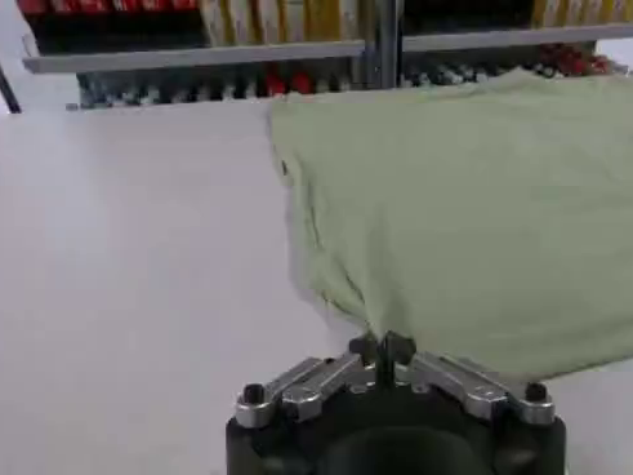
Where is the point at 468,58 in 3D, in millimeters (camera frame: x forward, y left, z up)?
(1466, -540, 633)

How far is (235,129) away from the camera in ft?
1.654

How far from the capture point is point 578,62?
4.459 ft

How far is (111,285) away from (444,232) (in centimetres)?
23.1

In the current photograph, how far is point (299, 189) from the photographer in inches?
14.63

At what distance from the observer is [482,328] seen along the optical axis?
233mm

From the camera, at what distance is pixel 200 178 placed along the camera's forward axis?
40.7 cm

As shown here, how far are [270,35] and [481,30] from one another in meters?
0.616

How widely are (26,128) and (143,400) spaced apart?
462mm

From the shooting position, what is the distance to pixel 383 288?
0.862 ft

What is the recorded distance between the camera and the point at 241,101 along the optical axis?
588 millimetres

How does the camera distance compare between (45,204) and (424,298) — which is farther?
(45,204)

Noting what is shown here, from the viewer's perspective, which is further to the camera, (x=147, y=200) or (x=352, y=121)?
(x=352, y=121)

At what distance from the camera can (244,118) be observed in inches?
21.09

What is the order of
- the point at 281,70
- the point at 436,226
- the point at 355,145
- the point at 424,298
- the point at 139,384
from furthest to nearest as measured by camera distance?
the point at 281,70, the point at 355,145, the point at 436,226, the point at 424,298, the point at 139,384

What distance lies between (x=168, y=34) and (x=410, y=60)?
0.779 metres

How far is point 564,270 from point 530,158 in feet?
0.589

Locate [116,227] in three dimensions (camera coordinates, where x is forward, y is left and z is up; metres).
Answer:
(0.347, 0.155, 0.007)

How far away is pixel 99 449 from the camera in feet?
0.644

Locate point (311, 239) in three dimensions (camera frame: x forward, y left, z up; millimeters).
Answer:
(312, 3, -2)

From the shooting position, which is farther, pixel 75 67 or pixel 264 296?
pixel 75 67

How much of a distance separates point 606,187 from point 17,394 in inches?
17.28

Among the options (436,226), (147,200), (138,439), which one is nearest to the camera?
(138,439)
